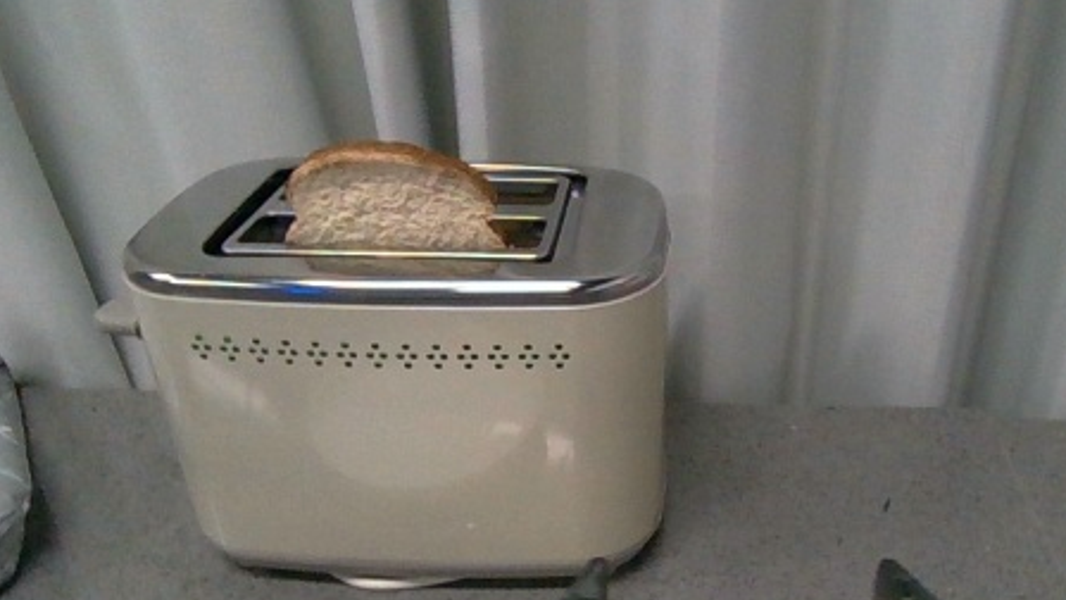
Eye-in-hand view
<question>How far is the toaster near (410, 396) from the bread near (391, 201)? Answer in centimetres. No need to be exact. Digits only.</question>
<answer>9</answer>
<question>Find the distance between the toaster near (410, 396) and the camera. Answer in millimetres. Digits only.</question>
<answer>427</answer>
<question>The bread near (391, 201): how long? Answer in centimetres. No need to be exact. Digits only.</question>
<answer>9</answer>
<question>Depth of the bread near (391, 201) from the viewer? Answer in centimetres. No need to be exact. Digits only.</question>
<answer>42</answer>
